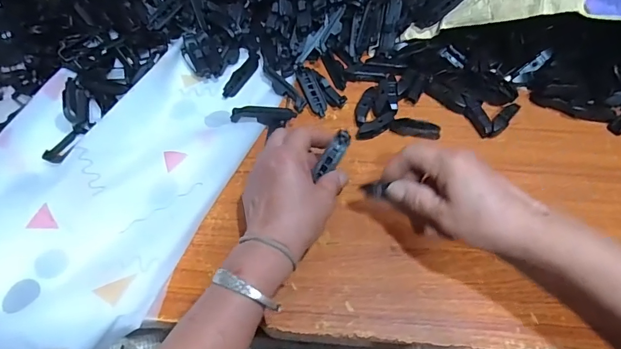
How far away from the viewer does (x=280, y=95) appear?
497mm

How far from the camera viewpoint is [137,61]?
0.525m

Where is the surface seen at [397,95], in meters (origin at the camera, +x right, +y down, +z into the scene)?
(0.101, -0.093, 0.481)

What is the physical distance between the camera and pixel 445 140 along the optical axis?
0.456m

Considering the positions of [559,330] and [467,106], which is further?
[467,106]

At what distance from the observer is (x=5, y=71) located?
51.5 centimetres

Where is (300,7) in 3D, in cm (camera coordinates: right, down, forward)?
(-1.2, -19.8, 48.7)

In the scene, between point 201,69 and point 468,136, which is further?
point 201,69

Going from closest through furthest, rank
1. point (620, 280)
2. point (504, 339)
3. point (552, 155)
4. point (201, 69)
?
point (620, 280), point (504, 339), point (552, 155), point (201, 69)

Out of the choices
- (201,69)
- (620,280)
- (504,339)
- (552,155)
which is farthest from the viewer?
(201,69)

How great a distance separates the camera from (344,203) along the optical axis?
42.8 cm

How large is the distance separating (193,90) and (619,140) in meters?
0.494

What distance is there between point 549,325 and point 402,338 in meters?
0.129

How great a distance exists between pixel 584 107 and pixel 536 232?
0.248 metres

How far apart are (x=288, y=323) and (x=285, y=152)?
5.90 inches

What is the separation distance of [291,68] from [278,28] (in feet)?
0.170

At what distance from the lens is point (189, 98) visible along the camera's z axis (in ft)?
1.653

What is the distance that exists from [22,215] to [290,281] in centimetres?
25.8

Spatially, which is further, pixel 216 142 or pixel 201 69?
pixel 201 69

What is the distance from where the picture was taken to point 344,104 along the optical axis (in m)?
0.491

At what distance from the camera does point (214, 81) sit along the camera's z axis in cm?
52.2

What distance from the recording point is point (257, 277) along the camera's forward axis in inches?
12.22

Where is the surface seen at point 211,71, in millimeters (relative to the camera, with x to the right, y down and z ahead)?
(-121, -126, 506)
